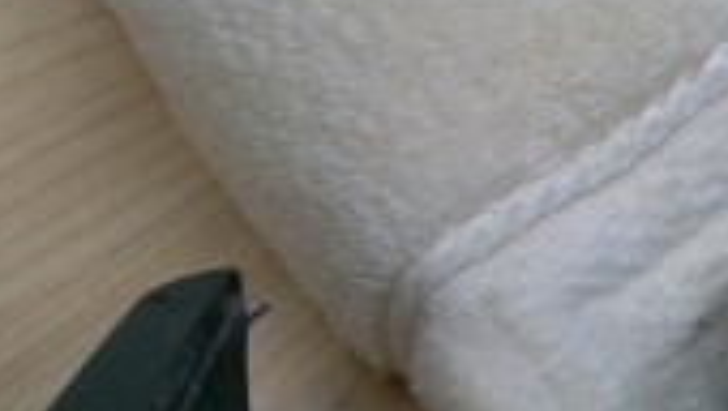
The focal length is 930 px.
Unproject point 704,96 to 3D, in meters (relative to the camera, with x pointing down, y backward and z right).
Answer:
(-0.013, -0.113, 0.042)

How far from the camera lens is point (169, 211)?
13.5 centimetres

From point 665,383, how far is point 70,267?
0.08m

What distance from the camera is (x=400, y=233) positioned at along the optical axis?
0.10 m

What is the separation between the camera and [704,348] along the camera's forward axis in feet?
0.30

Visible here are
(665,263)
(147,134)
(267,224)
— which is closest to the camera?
(665,263)

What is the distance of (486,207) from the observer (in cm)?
10.5

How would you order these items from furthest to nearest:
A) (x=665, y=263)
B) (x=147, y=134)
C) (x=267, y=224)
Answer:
(x=147, y=134) → (x=267, y=224) → (x=665, y=263)

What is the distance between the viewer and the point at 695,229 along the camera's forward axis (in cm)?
10.0

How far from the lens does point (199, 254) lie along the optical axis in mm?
131

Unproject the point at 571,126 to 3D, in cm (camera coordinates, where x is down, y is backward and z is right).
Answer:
(-0.9, -10.9, 2.4)

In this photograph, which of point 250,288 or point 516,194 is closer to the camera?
point 516,194

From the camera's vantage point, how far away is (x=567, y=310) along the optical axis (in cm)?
10.5

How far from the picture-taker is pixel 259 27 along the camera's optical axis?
0.368 ft

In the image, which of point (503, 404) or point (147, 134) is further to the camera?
point (147, 134)

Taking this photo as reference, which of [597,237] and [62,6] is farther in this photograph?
[62,6]

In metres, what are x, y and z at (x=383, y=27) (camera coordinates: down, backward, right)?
(-0.021, -0.112, 0.002)

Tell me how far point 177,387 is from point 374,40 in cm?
5.2

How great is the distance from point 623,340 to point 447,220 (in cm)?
2.4

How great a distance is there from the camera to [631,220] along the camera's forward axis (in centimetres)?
10.7

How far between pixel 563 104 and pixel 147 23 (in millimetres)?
52

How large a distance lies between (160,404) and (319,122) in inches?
1.80
